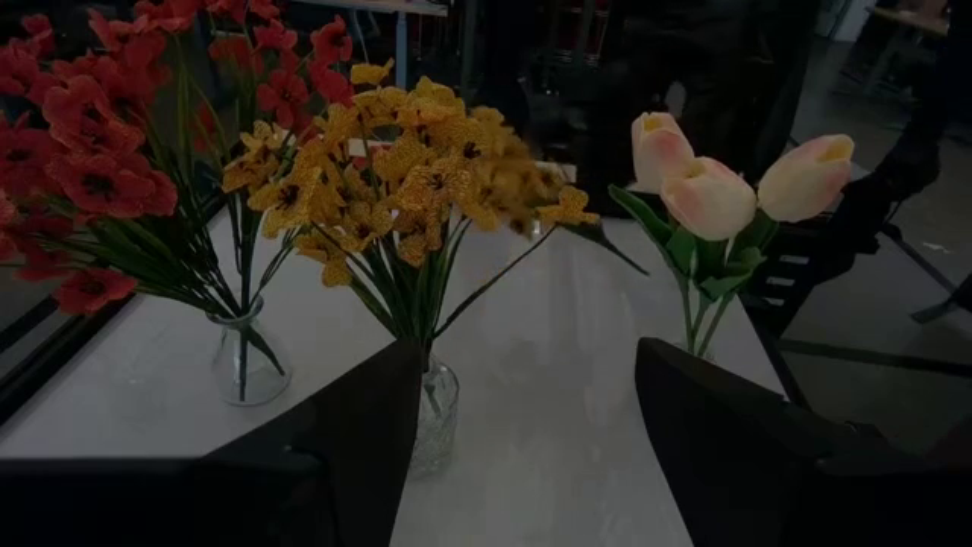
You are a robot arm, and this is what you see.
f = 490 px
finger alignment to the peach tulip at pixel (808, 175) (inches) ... right: 5.2, up: 0.9
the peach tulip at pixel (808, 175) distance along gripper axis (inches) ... 4.9
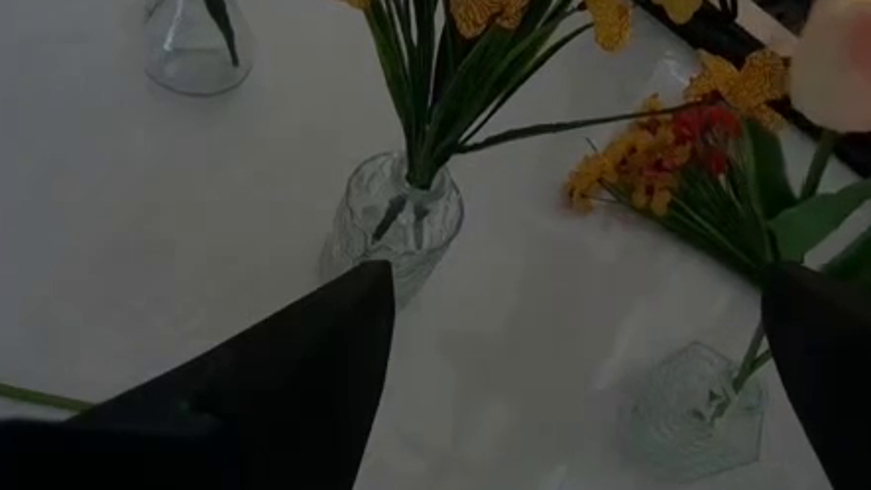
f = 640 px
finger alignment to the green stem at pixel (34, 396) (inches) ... left: 9.3, down: 5.4
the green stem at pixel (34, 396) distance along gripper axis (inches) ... 5.6
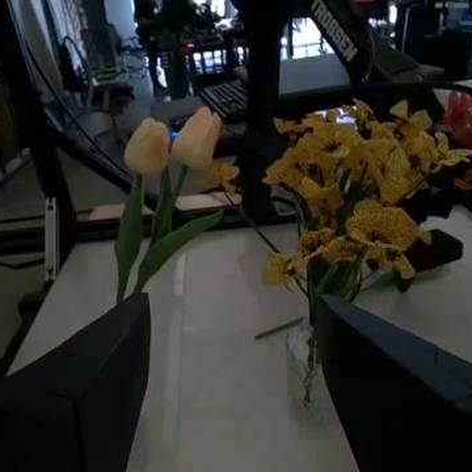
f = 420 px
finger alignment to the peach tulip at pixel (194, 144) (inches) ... left: 0.5, up: 0.5
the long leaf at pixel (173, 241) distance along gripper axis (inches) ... 7.6
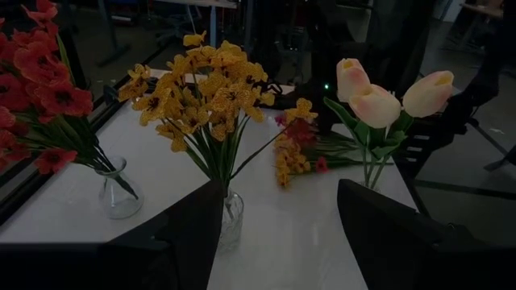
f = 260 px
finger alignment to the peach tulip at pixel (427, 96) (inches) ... right: 5.2, up: 0.8
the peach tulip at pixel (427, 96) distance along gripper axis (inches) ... 5.0
